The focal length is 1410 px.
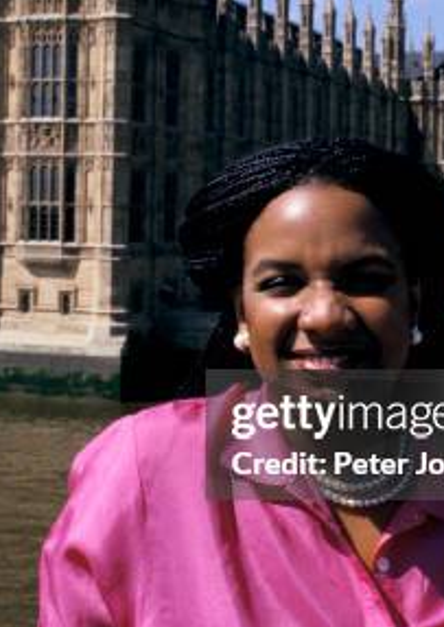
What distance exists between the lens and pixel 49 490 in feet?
87.0

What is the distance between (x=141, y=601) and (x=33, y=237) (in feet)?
122

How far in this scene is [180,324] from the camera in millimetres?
38858

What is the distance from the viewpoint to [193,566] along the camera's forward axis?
6.67 ft

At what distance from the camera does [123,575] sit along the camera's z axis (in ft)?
6.72

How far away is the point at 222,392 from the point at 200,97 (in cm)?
3981

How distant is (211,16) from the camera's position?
4498cm

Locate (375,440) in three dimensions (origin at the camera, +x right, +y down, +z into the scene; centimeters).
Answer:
(23, 19, 216)

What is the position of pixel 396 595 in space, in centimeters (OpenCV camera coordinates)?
(25, 41, 206)

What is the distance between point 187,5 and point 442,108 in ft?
91.8

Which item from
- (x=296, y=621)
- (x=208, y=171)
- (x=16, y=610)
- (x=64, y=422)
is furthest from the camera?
(x=208, y=171)

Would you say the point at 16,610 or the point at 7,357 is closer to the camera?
the point at 16,610

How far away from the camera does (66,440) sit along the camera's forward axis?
31.8m

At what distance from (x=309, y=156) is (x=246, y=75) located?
1823 inches

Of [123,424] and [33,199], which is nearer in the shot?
[123,424]

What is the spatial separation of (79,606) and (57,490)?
24792mm

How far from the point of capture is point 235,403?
7.39 ft

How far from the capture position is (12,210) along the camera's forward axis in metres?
39.1

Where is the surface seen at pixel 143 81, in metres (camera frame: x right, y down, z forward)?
(-2.18, -6.41, 38.76)

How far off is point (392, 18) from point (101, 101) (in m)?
34.1

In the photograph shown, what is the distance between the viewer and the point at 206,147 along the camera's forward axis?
43.2 metres

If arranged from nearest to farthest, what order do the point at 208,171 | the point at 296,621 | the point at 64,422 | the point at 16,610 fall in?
1. the point at 296,621
2. the point at 16,610
3. the point at 64,422
4. the point at 208,171

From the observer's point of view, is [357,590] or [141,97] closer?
[357,590]
